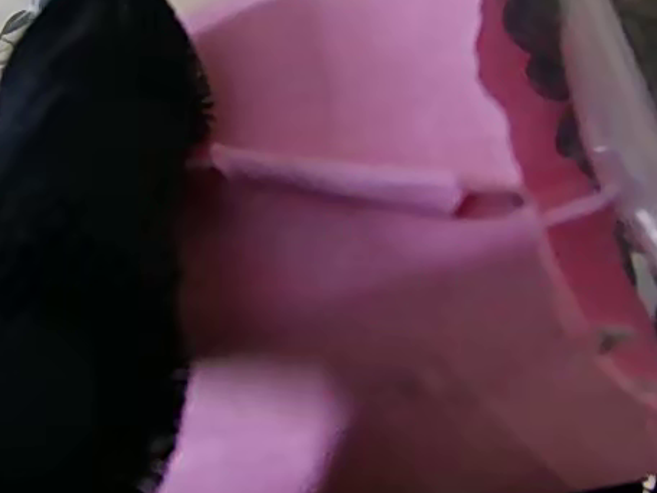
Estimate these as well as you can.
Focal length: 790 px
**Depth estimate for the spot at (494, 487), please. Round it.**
4 inches

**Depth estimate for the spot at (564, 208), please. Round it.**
3 inches

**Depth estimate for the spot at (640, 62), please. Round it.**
6 inches

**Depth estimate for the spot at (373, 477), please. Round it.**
4 inches

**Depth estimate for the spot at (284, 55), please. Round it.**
3 inches

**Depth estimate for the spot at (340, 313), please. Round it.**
3 inches

